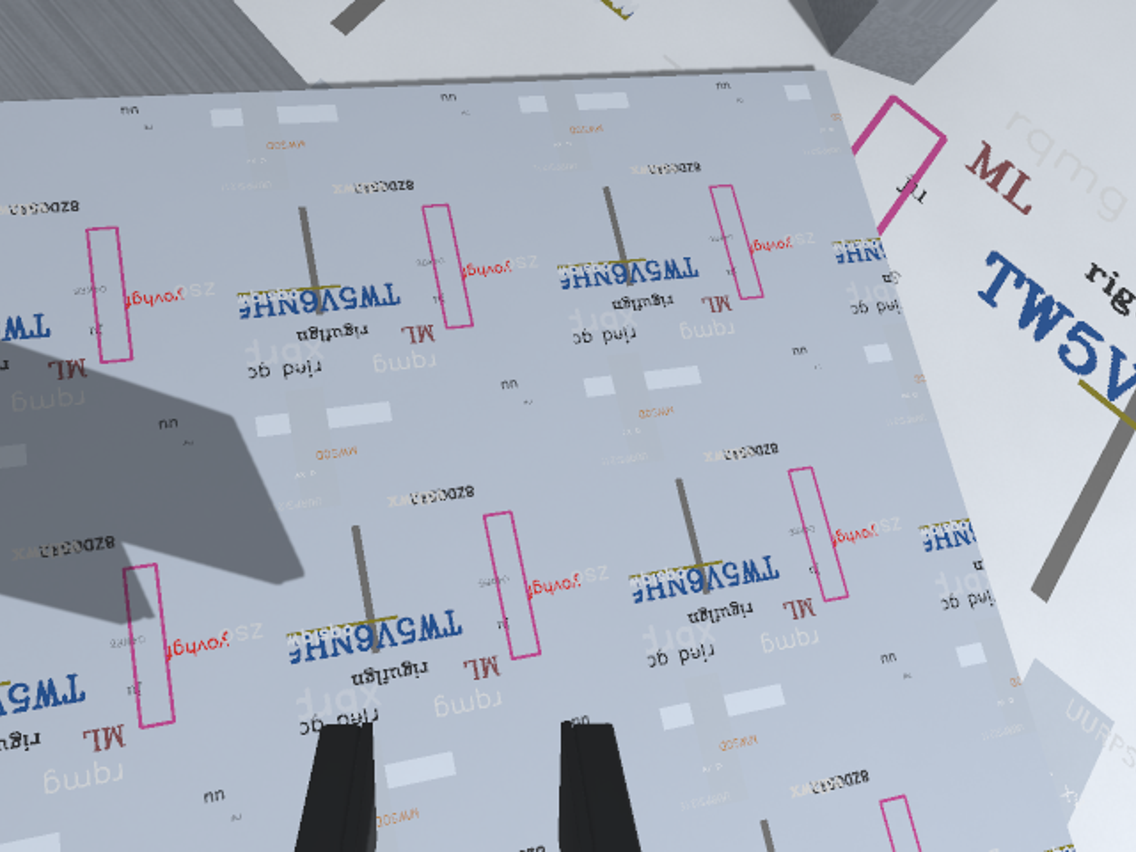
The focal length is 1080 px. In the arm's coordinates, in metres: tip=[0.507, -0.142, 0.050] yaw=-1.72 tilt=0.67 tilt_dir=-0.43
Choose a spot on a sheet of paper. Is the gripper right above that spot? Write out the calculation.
Sheet of paper: at (419, 474)
Where the gripper would land, going straight down: (416, 778)
Offset right in the picture ≈ 0.000 m
Offset up in the picture ≈ 0.056 m
Picture right, in the arm's axes = (cos(yaw), sin(yaw)) = (cos(-1.72), sin(-1.72)) = (-0.149, -0.989)
Picture up, in the arm's axes = (-sin(yaw), cos(yaw)) = (0.989, -0.149)
Move = offset right · picture right + offset up · picture up = 0.000 · (-0.149, -0.989) + 0.056 · (0.989, -0.149) = (0.055, -0.008) m
Goal = tip + move = (0.507, -0.142) + (0.055, -0.008) = (0.562, -0.150) m
Length of the move = √(0.055² + (-0.008)²) = 0.056 m
Lined up (within 0.02 m)? 0.056 ≥ 0.02, so no
